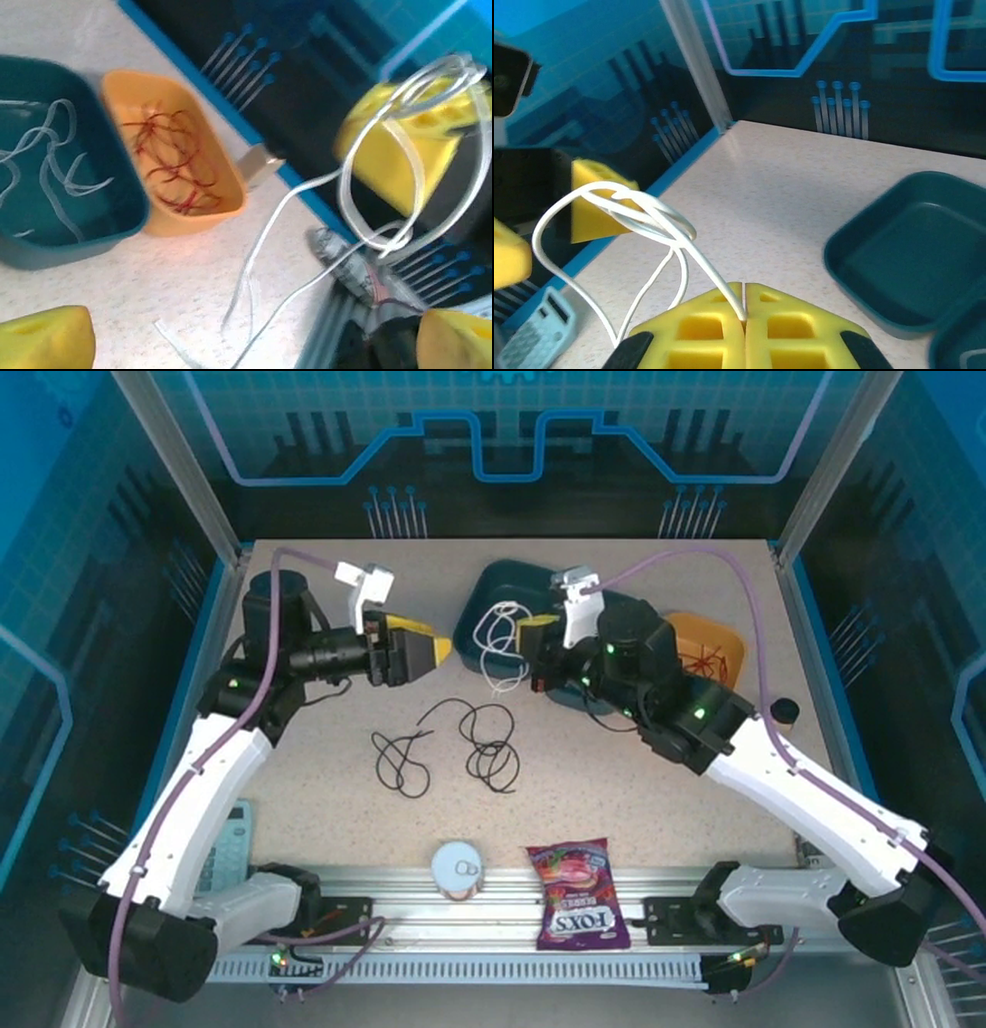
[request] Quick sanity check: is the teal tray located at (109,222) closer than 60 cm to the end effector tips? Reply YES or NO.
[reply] YES.
